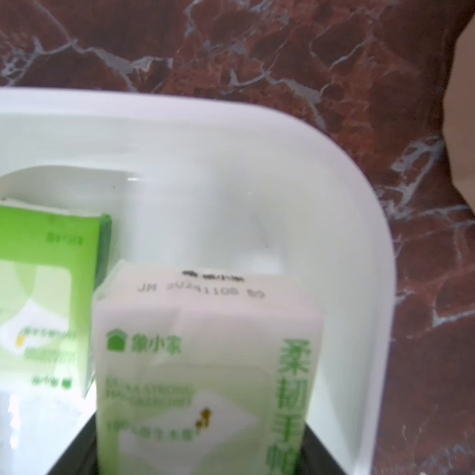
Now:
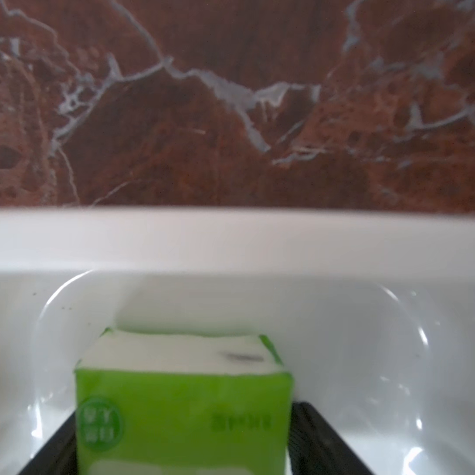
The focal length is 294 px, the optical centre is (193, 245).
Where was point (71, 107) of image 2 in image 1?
[10, 72]
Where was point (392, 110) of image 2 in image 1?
[219, 73]
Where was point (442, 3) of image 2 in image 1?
[242, 7]
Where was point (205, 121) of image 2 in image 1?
[101, 81]
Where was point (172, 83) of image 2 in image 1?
[77, 56]
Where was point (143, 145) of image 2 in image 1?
hidden
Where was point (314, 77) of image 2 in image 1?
[169, 53]
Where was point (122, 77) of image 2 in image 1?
[44, 52]
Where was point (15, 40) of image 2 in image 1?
out of view
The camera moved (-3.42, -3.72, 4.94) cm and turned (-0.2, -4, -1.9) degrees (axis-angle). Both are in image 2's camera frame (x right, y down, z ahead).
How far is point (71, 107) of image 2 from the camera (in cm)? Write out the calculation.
Same point in image 1: (10, 72)
Lens distortion: small, but non-square pixels can throw off triangulation
Depth by eye ~ 8.9 cm
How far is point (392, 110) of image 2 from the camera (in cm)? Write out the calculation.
Same point in image 1: (219, 73)
Lens distortion: small, but non-square pixels can throw off triangulation
Depth by eye ~ 8.6 cm
